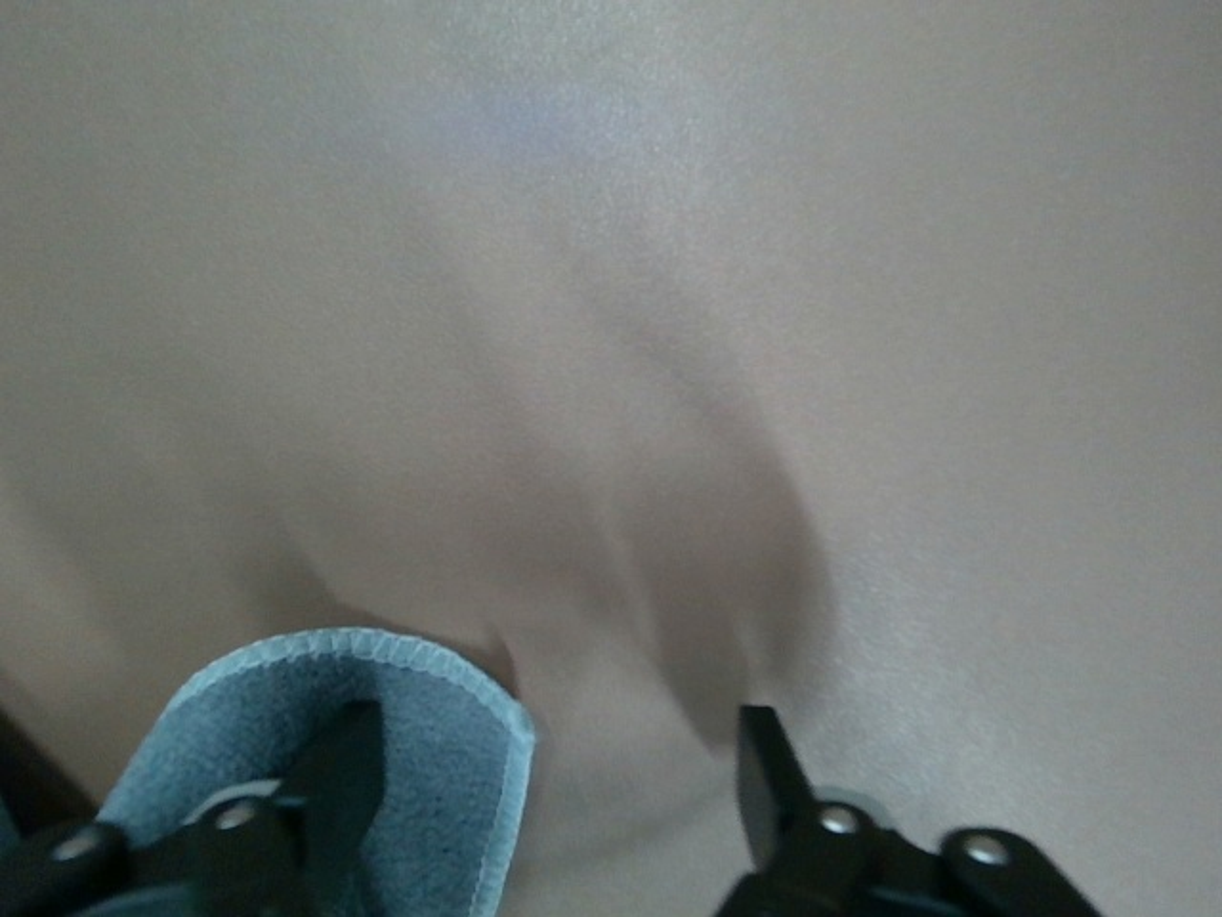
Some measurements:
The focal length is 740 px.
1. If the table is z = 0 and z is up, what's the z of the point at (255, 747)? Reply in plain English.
Its height is 0.7 in.
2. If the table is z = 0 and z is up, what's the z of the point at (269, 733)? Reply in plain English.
Its height is 0.7 in.
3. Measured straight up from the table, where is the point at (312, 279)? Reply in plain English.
It's 0.0 in up.
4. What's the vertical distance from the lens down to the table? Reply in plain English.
It's 5.8 in up.
